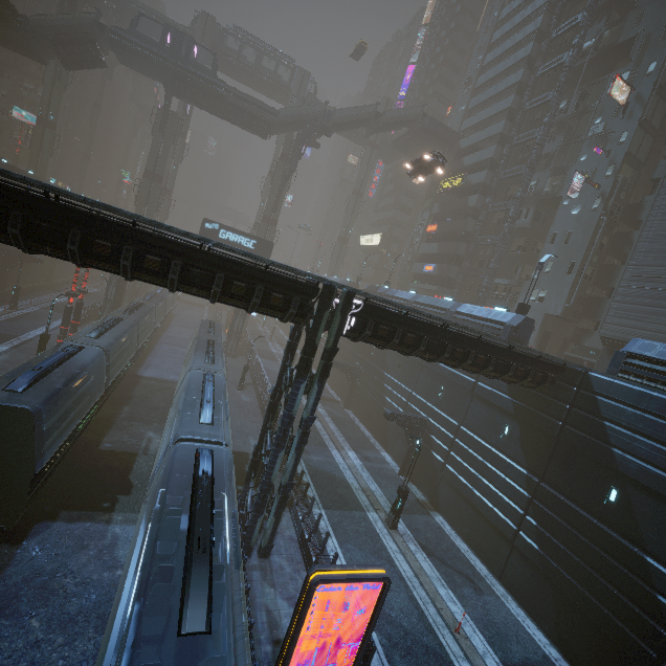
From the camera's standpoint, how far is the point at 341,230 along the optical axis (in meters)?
63.6

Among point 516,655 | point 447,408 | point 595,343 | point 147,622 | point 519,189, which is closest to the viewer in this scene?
point 147,622

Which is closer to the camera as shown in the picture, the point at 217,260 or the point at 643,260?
the point at 217,260

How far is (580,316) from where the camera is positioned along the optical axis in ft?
102

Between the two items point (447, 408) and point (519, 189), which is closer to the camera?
point (447, 408)

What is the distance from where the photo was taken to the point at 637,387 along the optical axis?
14341mm

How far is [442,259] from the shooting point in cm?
4508

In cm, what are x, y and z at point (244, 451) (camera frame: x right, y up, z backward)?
(-587, -786, -2213)

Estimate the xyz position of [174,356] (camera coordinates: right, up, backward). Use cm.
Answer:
(-1861, -277, -3920)

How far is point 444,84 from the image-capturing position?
63.5 m

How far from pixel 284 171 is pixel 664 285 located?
145 feet

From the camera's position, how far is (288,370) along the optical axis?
14451 millimetres

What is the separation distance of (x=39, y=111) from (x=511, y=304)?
66.6 m

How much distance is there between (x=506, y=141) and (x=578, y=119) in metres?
7.85

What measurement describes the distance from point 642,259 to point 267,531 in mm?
31326

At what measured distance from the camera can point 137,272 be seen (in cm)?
1046

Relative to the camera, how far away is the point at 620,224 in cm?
3363

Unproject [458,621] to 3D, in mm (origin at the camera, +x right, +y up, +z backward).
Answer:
(5403, -12493, -14511)

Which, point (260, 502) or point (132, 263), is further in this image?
point (260, 502)

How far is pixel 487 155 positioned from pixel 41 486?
50.4 metres

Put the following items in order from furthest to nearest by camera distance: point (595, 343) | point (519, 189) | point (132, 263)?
point (519, 189) > point (595, 343) > point (132, 263)

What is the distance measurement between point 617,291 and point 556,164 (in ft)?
58.4

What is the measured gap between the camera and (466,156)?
4534 centimetres
